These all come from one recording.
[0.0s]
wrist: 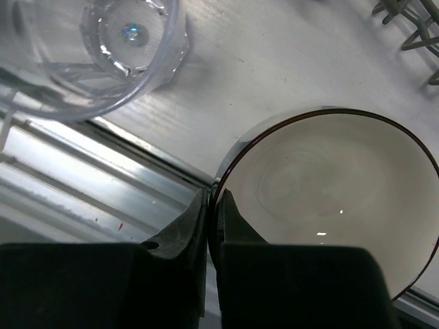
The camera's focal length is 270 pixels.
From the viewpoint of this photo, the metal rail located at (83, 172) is 19.1 cm away.
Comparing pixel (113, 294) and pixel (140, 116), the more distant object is pixel (140, 116).
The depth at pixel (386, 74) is 17.3 cm.
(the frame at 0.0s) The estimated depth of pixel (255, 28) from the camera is 16.6 cm.
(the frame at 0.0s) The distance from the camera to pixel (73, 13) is 16.4 cm.
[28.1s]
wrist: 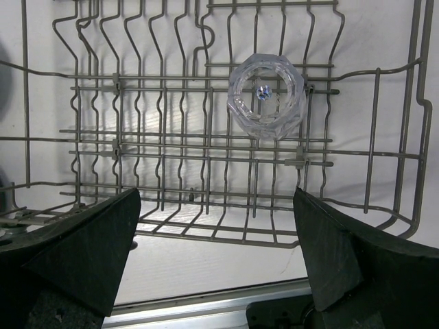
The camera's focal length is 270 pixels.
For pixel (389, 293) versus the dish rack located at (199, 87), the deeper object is the dish rack located at (199, 87).
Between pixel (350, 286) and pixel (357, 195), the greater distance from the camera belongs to pixel (357, 195).
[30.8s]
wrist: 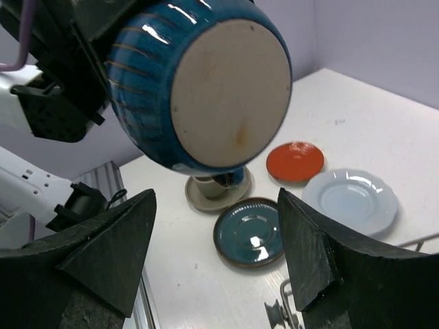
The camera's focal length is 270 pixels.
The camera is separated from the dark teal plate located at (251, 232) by 47.4 cm.
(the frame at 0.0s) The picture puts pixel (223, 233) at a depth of 8.7 cm.
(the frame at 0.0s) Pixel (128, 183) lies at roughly 19.3 cm from the camera.
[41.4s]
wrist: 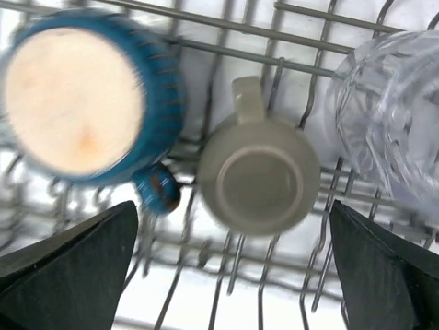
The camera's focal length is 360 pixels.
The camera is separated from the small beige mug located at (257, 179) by 16.6 cm.
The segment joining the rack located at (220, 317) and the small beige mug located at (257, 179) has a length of 14.1 cm.
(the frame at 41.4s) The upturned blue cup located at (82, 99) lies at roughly 15.6 cm from the camera.
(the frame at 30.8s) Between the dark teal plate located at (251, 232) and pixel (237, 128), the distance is 38.5 cm.
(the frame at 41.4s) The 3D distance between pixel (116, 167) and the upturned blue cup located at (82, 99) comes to 3.1 cm.
